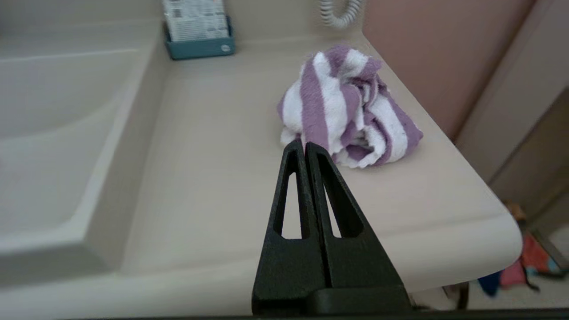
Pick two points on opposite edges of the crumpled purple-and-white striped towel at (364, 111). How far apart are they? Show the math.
Actual size ≈ 14.9 cm
Opposite edges: (290, 86), (422, 132)
Size in the image = sqrt((422 - 290)^2 + (132 - 86)^2) = 140 px
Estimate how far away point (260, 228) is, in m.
0.26
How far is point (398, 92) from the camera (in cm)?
39.5
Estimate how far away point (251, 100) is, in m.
0.39
